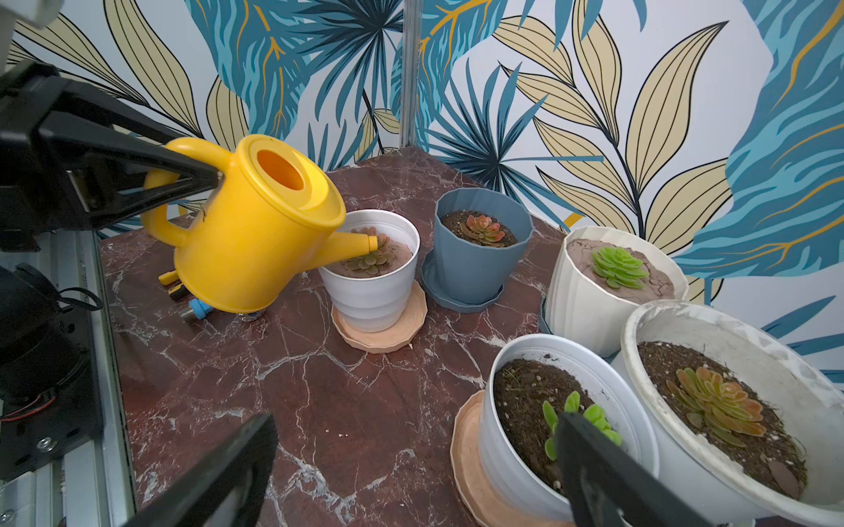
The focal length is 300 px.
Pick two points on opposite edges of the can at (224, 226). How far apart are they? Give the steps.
Physical size: about 13.9 cm
Endpoints: (174, 261), (316, 165)
Size in the image = sqrt((316 - 174)^2 + (261 - 165)^2) = 171 px
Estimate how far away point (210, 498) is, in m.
0.066
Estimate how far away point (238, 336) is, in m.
0.395
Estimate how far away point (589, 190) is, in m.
0.574
